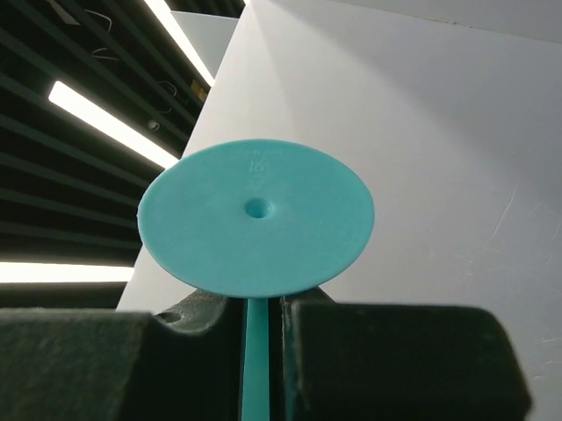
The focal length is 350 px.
The spot at column 291, row 135 is how far from the spot at column 187, row 401 in inches?
The vector from the spot at column 187, row 401 to the spot at column 291, row 135 has a length of 26.0 in.
Tell me the distance from the viewpoint to the spot at column 254, row 367. Measure in inches.
Measured from the camera, the spot at column 254, row 367 is 4.0 in away.
Which is nearest the camera out of the spot at column 157, row 99 and the spot at column 187, row 401?
Between the spot at column 157, row 99 and the spot at column 187, row 401, the one that comes first in depth is the spot at column 187, row 401.
What's the z-distance of the spot at column 291, row 135 from the camera in inches?
The camera is separated from the spot at column 291, row 135 by 26.8 in.
What's the distance to the spot at column 321, row 220 from the camera position in inches?
The spot at column 321, row 220 is at a depth of 4.1 in.
